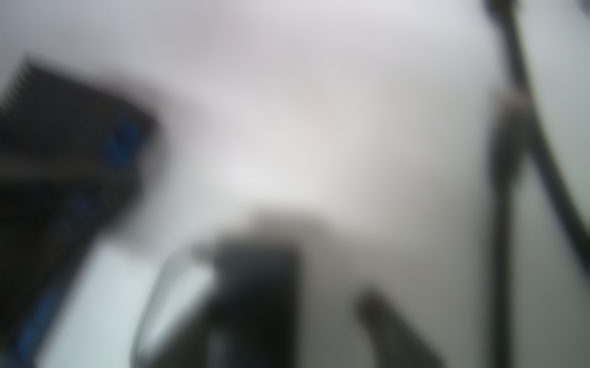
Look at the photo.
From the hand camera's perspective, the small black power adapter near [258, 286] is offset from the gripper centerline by 1.5 cm up.
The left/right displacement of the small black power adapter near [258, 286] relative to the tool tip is 1.3 cm to the left.
